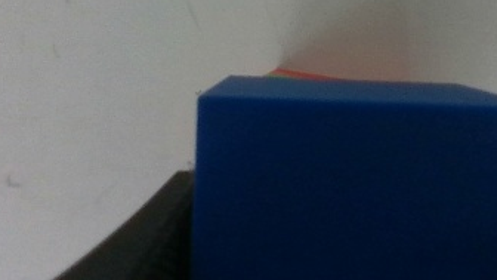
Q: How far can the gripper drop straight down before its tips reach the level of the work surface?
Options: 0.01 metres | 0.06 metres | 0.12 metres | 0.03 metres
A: 0.12 metres
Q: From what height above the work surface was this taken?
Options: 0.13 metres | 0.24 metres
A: 0.24 metres
